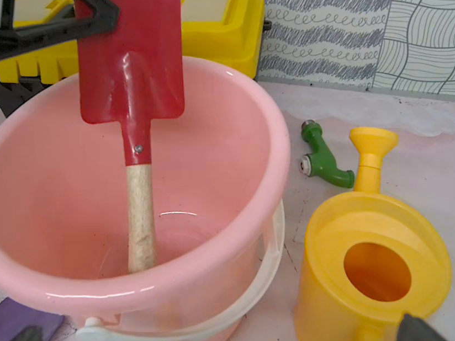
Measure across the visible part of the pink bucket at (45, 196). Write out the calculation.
Actual size ≈ 22.5 cm
Opposite edges: (12, 115), (273, 276)
Apparent size = sqrt((273 - 12)^2 + (276 - 115)^2) = 307 px
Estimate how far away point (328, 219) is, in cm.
27.2
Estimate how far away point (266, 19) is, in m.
0.596
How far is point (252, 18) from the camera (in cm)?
43.0
